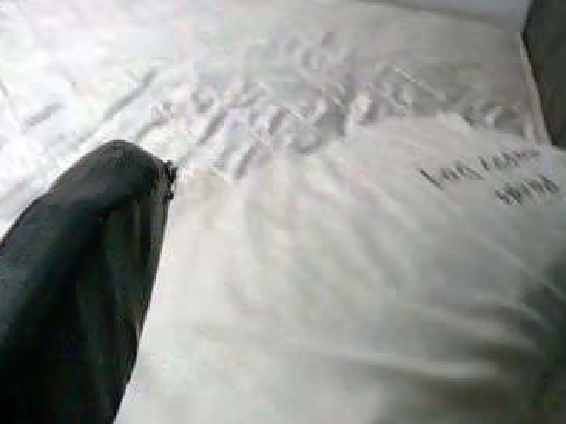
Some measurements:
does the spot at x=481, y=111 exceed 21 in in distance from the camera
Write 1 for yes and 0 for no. 1
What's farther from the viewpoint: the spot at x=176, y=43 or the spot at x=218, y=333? The spot at x=176, y=43
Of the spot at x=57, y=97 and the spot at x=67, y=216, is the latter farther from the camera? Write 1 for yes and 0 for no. 0
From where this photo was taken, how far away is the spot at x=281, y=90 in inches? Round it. Around 40 in
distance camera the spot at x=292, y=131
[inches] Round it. Around 36 in
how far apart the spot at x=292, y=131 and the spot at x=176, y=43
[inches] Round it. Around 14 in
